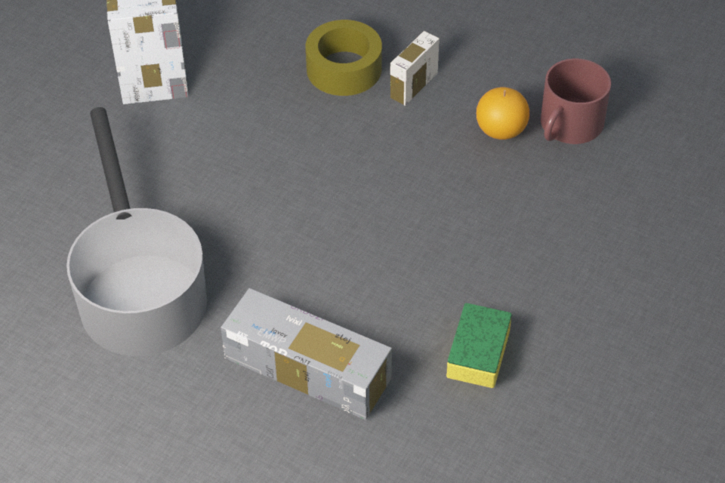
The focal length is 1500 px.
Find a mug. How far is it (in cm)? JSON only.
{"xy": [575, 89], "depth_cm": 218.2}
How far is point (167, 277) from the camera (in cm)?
198.9
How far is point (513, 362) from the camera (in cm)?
190.3
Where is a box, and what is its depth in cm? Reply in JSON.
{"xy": [307, 353], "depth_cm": 183.1}
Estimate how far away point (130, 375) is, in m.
1.89
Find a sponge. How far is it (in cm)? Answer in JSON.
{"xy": [479, 345], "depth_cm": 187.3}
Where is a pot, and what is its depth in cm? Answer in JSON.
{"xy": [135, 269], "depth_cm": 199.7}
